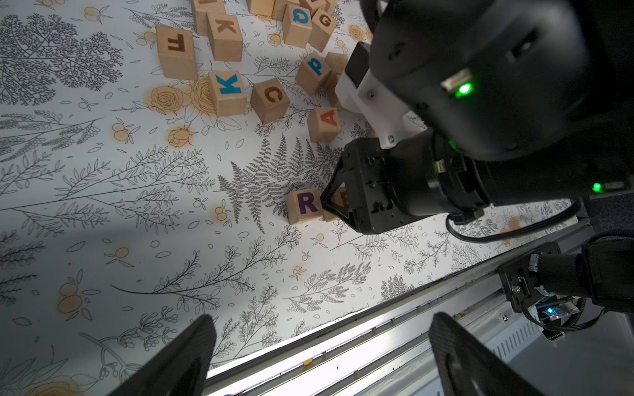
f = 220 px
> The pale block seen at (269,98): does the gripper go up or down in its camera picture to point straight at it?
up
> How far do the fingertips need to slide left or right to match up with the white flower-print table cover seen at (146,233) in cm?
left: 15.0
> Let me know the depth of the white flower-print table cover. Measure in cm. Just the number.
19.2
> What is the depth gap between the gripper fingertips and the pale block seen at (269,98), along the approach direction only in cm? Just the number.
19.7
> Does the pale block seen at (269,98) appear on the left or right relative to the tool tip?
left
